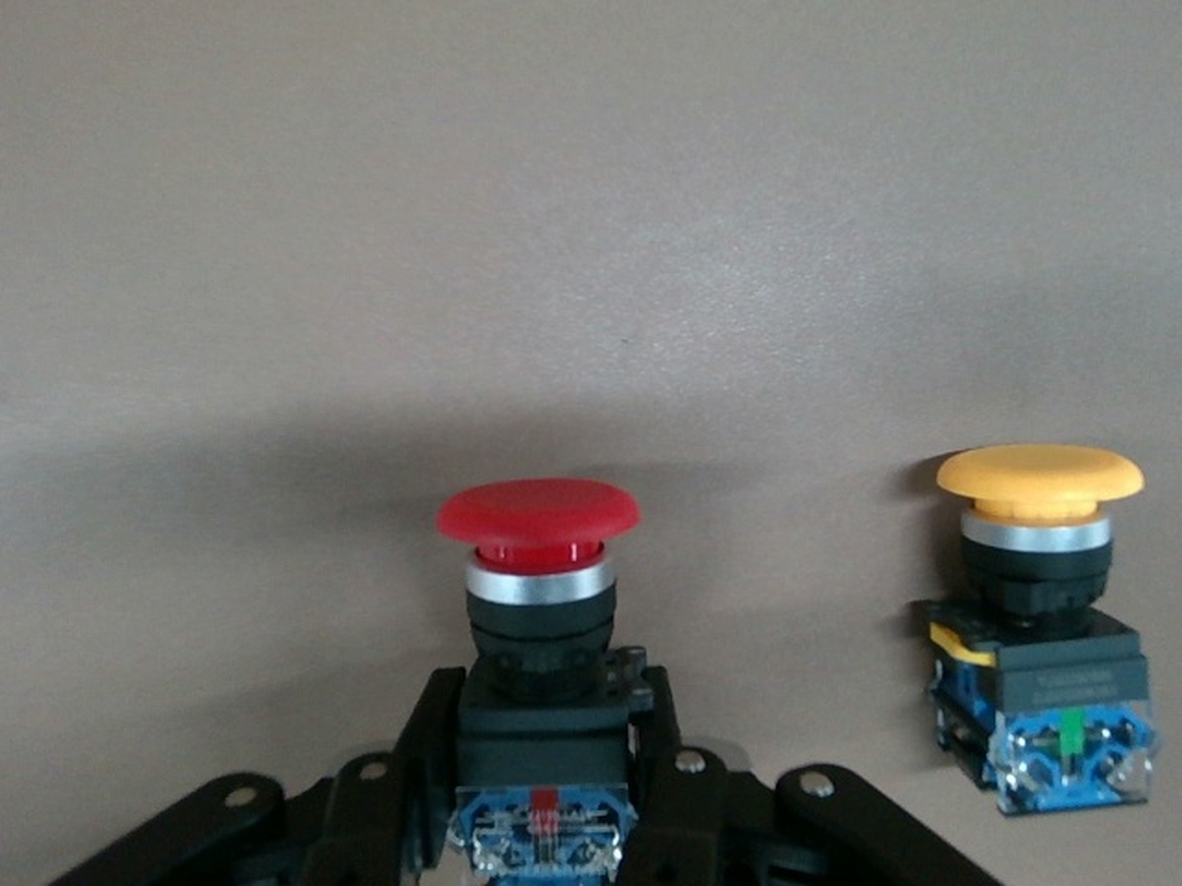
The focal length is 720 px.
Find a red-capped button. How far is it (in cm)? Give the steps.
Pixel: (547, 525)
Edges: (438, 526), (634, 526)
Apparent span = 634 - 438 = 196 px
Real span ≈ 3.6 cm
Depth = focal length × real span / apparent span = 720 × 3.6 / 196 = 13.2 cm
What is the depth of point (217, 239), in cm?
16.2
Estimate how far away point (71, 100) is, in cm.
15.8
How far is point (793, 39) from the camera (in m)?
0.16
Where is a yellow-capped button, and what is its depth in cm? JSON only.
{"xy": [1031, 484], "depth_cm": 14.8}
